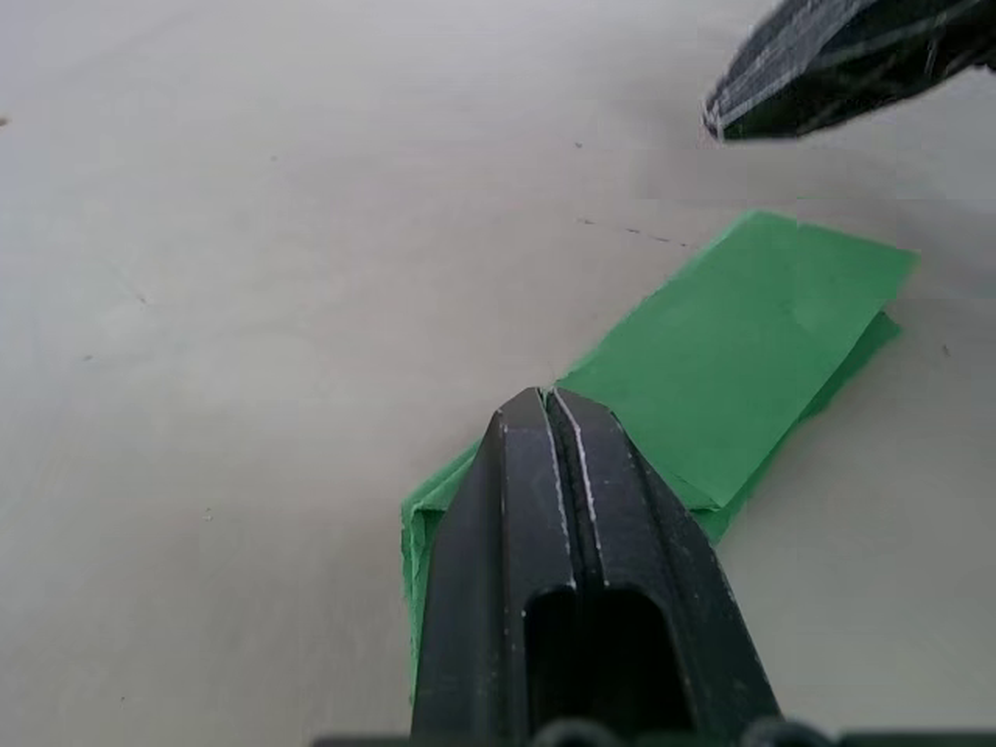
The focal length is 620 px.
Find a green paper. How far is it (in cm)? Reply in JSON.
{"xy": [741, 349], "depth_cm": 11.5}
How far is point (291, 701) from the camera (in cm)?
8.6
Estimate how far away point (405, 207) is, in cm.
15.2
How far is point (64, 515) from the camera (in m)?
0.10
